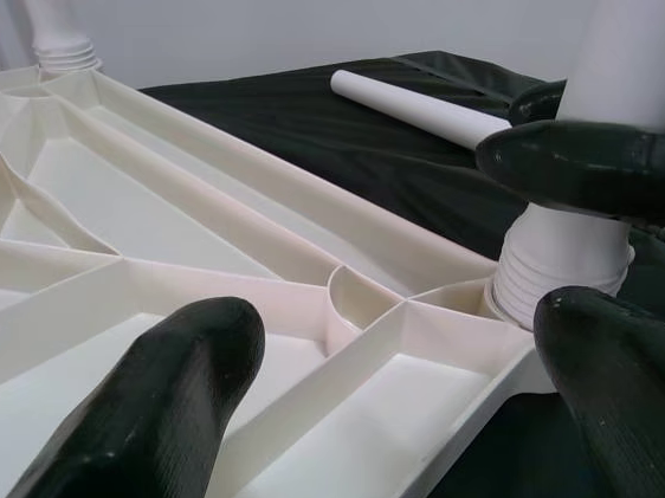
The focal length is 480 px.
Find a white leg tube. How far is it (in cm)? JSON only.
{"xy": [63, 47], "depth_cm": 39.4}
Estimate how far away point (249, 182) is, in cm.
31.0
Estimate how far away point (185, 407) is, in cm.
6.7
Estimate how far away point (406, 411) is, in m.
0.167
